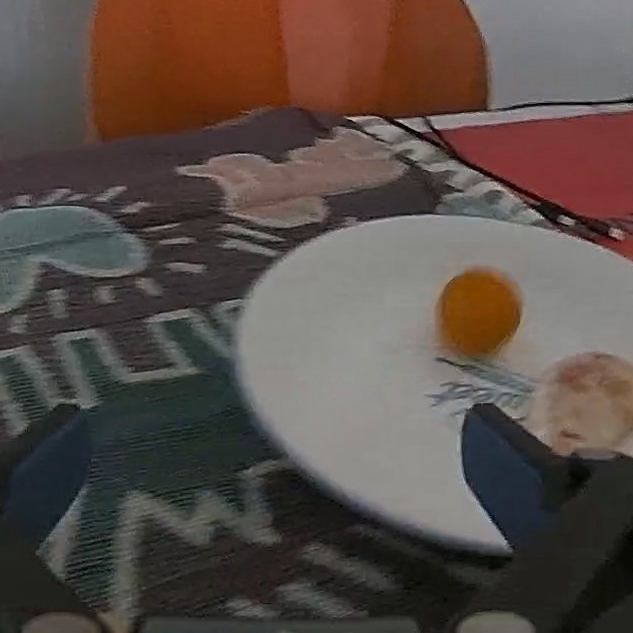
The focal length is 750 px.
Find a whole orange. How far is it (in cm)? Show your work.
Location: (479, 305)
Edge pixels: (437, 312), (521, 312)
Apparent span = 521 - 437 = 84 px
Actual span ≈ 3.6 cm
Depth = focal length × actual span / apparent span = 750 × 3.6 / 84 = 32.1 cm
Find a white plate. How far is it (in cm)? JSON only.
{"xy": [346, 376], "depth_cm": 29.7}
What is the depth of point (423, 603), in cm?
20.9
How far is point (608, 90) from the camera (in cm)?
98.4
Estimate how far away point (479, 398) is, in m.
0.295
